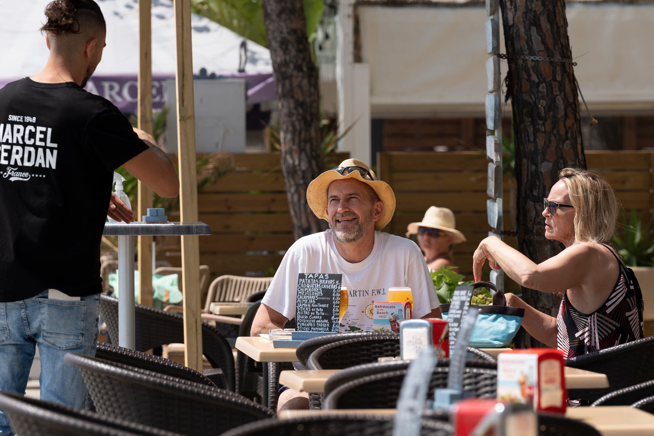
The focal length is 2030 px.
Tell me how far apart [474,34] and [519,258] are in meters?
11.5

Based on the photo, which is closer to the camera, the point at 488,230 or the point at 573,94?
the point at 573,94

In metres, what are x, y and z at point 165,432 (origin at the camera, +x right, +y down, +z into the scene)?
(-0.35, 0.47, 4.43)

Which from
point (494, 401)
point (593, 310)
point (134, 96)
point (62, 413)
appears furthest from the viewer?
point (134, 96)

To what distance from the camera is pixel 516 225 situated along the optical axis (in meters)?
10.2

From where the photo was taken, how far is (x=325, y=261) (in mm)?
8500

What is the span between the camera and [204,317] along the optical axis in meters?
11.9

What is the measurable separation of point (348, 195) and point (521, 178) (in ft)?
5.41

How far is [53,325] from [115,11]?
395 inches

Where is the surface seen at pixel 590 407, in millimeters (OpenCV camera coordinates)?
(692, 499, 5346)

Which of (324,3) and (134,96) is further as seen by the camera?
(324,3)

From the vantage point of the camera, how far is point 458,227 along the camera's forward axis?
17169 millimetres

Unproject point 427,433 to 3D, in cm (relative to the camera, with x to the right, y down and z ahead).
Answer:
(20, 42, 398)

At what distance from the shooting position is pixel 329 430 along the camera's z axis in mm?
4144

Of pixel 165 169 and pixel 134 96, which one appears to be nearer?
pixel 165 169

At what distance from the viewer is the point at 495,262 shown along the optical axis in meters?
8.63

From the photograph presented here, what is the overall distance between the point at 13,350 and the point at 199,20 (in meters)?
11.3

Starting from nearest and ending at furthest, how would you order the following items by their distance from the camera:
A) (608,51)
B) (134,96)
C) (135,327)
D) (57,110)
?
1. (57,110)
2. (135,327)
3. (134,96)
4. (608,51)

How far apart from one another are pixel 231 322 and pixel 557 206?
4.02 metres

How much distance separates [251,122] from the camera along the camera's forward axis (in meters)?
19.5

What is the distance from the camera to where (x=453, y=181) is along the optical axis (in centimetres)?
1727

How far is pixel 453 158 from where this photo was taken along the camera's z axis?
17227 millimetres

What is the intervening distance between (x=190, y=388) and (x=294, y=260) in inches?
124
